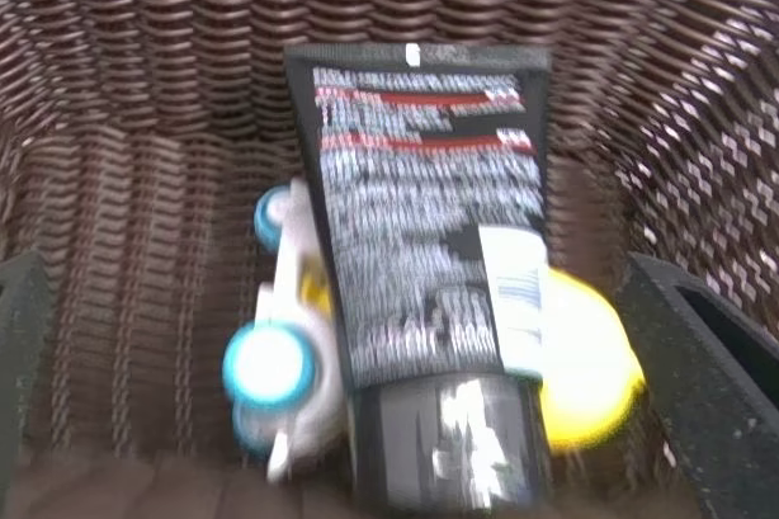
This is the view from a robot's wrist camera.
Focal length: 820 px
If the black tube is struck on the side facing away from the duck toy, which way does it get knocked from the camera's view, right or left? Left
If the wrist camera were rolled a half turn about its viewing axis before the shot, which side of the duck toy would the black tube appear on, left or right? Left
